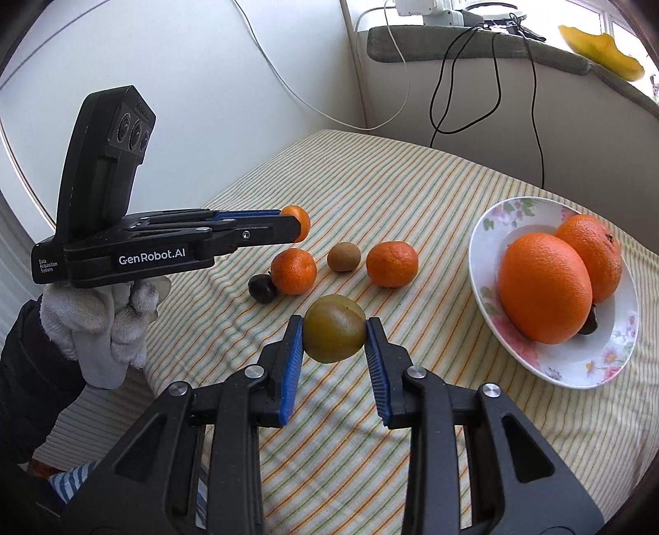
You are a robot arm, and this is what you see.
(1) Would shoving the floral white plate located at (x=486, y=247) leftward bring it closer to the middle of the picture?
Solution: yes
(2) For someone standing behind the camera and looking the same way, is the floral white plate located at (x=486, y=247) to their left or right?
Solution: right
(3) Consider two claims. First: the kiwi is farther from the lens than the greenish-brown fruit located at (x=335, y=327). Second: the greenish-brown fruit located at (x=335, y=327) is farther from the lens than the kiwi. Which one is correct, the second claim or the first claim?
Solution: the first claim
